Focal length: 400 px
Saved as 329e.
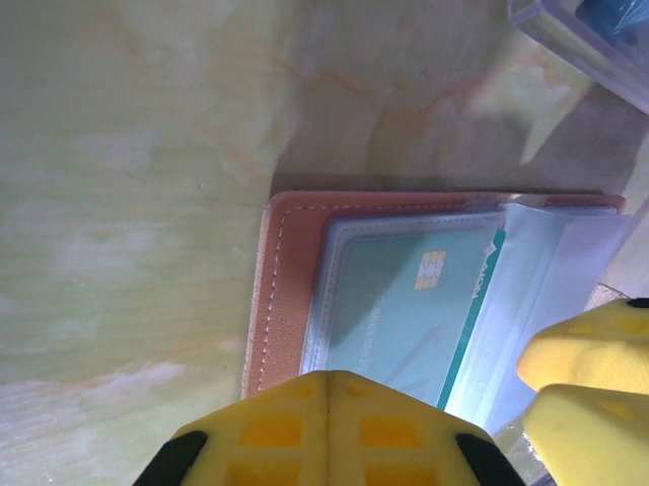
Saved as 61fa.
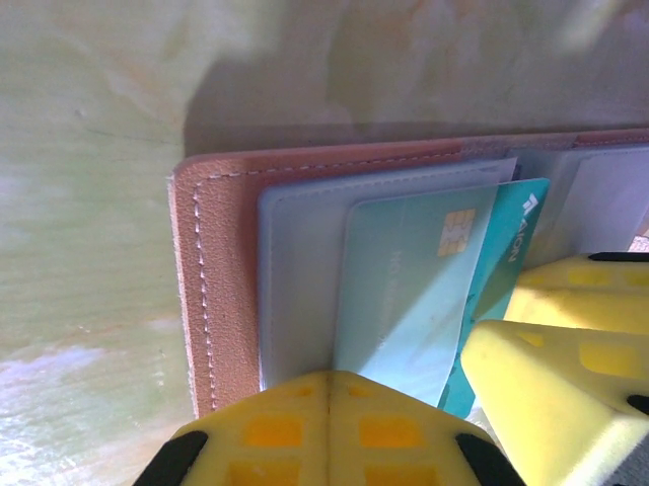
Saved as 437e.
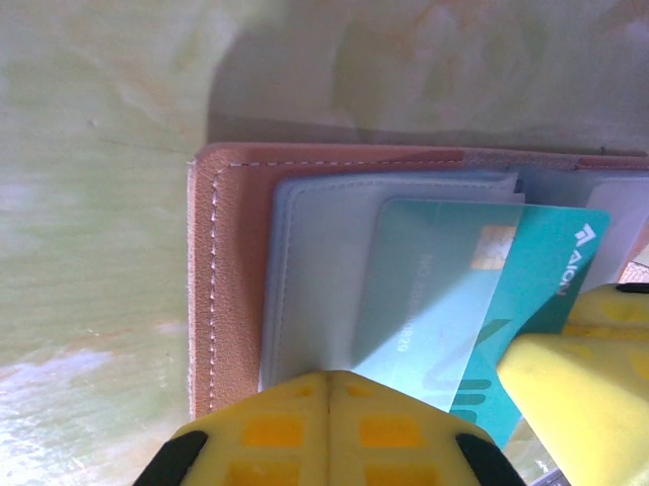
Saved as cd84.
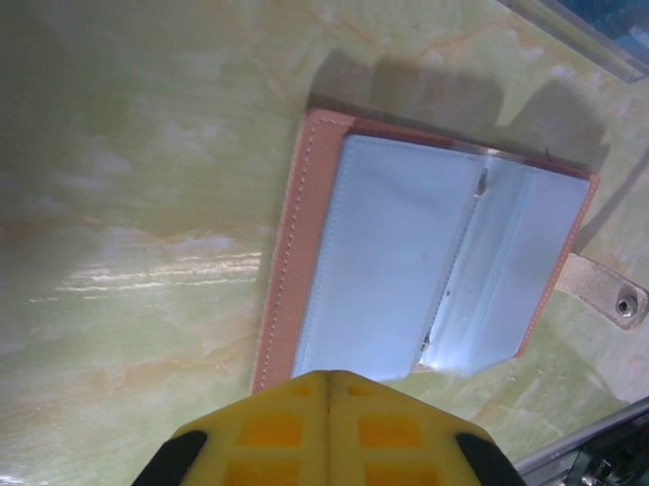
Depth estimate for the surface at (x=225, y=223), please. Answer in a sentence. From the viewpoint of this photo, the surface at (x=225, y=223) is 0.117 m away.
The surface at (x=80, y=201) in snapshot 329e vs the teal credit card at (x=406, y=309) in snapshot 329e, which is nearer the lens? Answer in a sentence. Measured from the camera, the closer of the surface at (x=80, y=201) in snapshot 329e and the teal credit card at (x=406, y=309) in snapshot 329e is the surface at (x=80, y=201) in snapshot 329e.
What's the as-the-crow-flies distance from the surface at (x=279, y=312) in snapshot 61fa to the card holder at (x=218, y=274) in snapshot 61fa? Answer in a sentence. The vector from the surface at (x=279, y=312) in snapshot 61fa to the card holder at (x=218, y=274) in snapshot 61fa has a length of 0.014 m.
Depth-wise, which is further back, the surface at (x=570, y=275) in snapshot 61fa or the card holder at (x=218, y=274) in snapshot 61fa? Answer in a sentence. Between the surface at (x=570, y=275) in snapshot 61fa and the card holder at (x=218, y=274) in snapshot 61fa, the greater distance from the camera belongs to the surface at (x=570, y=275) in snapshot 61fa.
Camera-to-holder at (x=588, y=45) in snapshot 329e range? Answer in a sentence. The z-distance from the camera to the holder at (x=588, y=45) in snapshot 329e is 0.107 m.
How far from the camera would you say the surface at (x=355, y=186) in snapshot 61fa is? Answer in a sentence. The surface at (x=355, y=186) in snapshot 61fa sits 0.072 m from the camera.
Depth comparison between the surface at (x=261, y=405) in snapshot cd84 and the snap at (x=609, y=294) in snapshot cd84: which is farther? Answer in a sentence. From the camera's viewpoint, the farther of the surface at (x=261, y=405) in snapshot cd84 and the snap at (x=609, y=294) in snapshot cd84 is the snap at (x=609, y=294) in snapshot cd84.
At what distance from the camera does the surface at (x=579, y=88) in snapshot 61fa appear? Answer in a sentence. Relative to the camera, the surface at (x=579, y=88) in snapshot 61fa sits at a depth of 0.101 m.
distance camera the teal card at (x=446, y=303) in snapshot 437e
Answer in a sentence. The teal card at (x=446, y=303) in snapshot 437e has a depth from the camera of 0.093 m.
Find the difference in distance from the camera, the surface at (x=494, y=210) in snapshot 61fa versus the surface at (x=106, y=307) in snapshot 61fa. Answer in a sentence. From the camera, the surface at (x=494, y=210) in snapshot 61fa is more distant than the surface at (x=106, y=307) in snapshot 61fa by 0.022 m.
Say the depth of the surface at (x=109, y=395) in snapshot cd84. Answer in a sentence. From the look of it, the surface at (x=109, y=395) in snapshot cd84 is 0.122 m from the camera.
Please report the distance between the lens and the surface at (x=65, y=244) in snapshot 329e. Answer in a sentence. Measured from the camera, the surface at (x=65, y=244) in snapshot 329e is 0.066 m away.
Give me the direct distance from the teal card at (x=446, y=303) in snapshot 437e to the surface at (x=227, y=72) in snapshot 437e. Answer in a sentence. Measured in 3D, the distance from the teal card at (x=446, y=303) in snapshot 437e to the surface at (x=227, y=72) in snapshot 437e is 0.068 m.
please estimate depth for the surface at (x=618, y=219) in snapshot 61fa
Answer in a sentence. From the lens, the surface at (x=618, y=219) in snapshot 61fa is about 0.131 m away.
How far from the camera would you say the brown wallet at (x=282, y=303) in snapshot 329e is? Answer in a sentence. The distance from the camera to the brown wallet at (x=282, y=303) in snapshot 329e comes out to 0.089 m.
